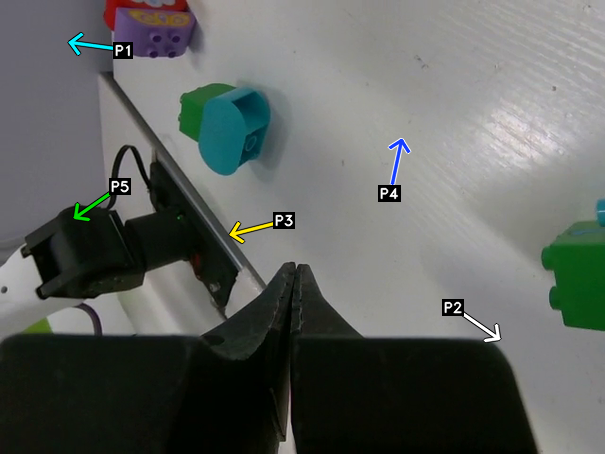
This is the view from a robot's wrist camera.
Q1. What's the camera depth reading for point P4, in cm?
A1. It's roughly 19.9 centimetres from the lens.

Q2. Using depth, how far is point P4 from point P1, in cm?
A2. ~52.2 centimetres

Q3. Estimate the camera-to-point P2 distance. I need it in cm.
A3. Its depth is about 18.9 centimetres.

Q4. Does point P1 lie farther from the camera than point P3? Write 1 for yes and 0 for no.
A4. 1

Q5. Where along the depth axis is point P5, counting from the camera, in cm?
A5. Around 35.0 centimetres.

